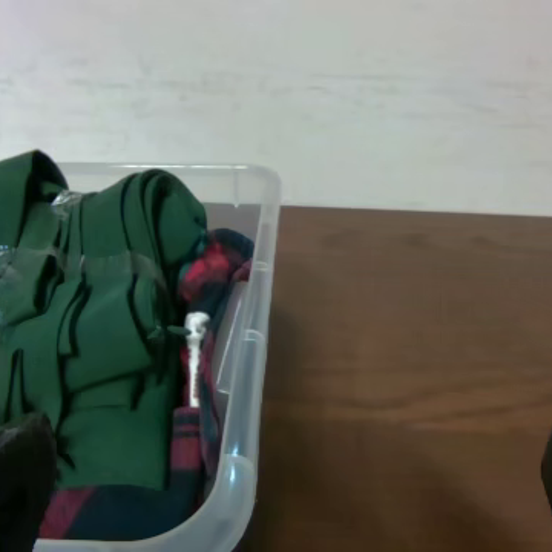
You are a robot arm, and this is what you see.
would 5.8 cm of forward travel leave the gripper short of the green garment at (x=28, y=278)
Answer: yep
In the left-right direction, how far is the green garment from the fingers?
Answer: 11.2 cm to the left
